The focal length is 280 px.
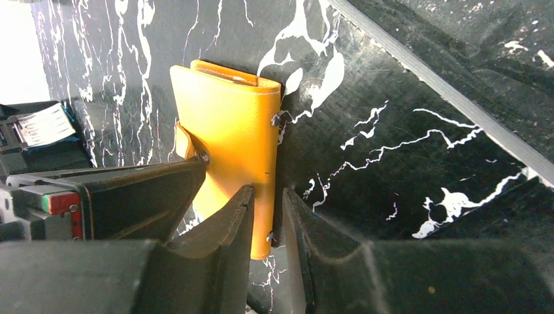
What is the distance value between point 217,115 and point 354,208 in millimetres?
80

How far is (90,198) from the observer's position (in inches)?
3.86

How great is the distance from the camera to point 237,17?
0.14 meters

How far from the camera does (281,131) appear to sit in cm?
14.2

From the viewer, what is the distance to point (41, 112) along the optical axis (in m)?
0.46

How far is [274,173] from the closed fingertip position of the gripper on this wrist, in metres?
0.01

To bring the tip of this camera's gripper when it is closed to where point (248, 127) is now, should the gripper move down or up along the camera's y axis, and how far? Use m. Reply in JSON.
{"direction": "up", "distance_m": 0.033}

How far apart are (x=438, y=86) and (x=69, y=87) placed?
0.52 meters

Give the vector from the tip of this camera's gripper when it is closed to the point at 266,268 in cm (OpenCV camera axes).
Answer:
(-0.1, 5.6, 4.2)

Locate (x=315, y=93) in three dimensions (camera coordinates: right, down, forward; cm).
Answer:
(1.9, -2.8, 12.0)

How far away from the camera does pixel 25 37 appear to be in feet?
1.84

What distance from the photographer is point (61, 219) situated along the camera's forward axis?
8.3 centimetres

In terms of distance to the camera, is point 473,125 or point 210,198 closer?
point 473,125

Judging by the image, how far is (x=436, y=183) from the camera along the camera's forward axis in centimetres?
9.7

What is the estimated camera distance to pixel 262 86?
0.13 meters

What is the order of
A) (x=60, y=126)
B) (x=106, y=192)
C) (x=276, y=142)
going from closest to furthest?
1. (x=106, y=192)
2. (x=276, y=142)
3. (x=60, y=126)

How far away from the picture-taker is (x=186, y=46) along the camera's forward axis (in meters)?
0.18

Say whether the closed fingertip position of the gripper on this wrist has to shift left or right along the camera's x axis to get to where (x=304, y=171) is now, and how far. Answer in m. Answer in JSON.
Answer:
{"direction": "right", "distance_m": 0.018}

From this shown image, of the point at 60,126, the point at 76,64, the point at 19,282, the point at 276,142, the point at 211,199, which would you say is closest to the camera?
the point at 19,282

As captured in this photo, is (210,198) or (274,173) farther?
(210,198)

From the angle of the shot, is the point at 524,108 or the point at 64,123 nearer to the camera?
the point at 524,108

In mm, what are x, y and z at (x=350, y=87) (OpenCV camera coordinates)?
(30, -27, 108)

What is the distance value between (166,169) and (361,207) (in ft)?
0.31

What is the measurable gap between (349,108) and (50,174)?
12.5 centimetres

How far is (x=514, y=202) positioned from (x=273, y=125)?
9.2cm

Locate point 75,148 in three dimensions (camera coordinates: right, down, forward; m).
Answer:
(-0.342, -0.020, 0.486)

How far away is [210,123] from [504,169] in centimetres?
12.5
